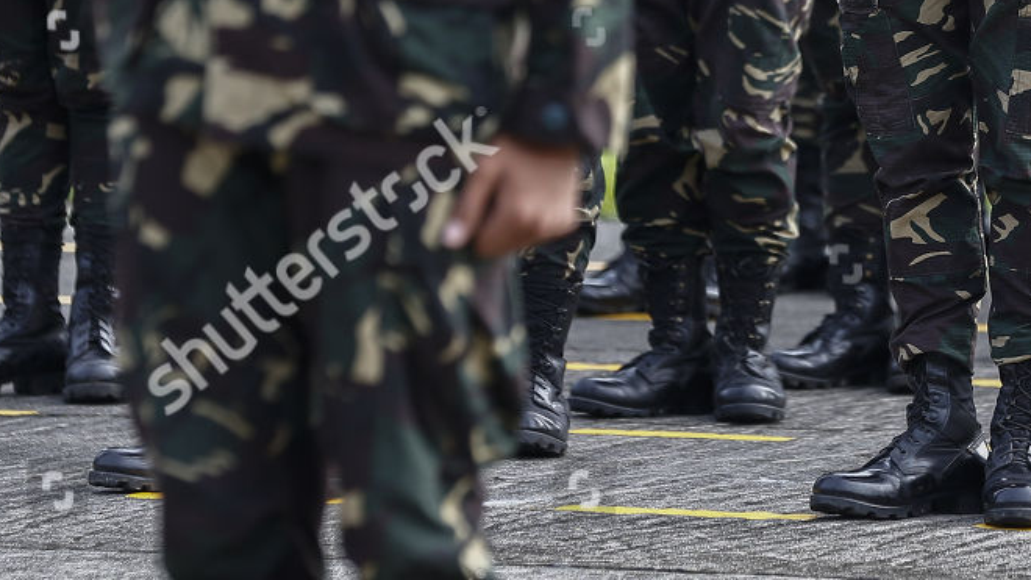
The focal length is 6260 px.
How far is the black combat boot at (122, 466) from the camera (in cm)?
1249.2
